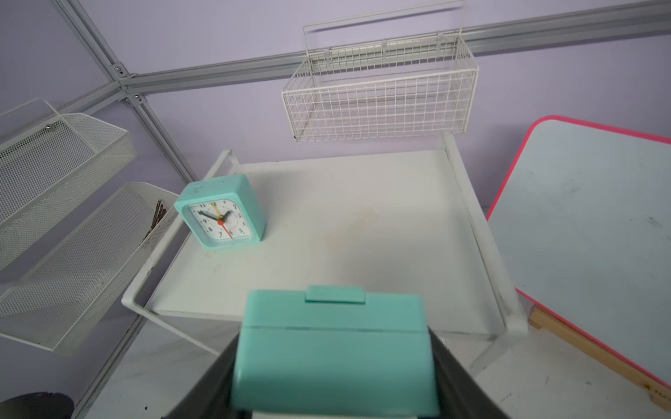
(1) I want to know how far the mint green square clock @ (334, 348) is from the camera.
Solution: 6.6 cm
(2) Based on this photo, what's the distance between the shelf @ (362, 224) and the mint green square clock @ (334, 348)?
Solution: 16.8 cm
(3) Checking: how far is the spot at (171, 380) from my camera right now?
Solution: 48.3 cm
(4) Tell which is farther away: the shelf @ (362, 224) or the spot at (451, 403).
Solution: the shelf @ (362, 224)
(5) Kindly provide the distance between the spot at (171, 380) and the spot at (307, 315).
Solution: 60.5 cm
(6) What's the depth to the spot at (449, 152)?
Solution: 24.4 cm
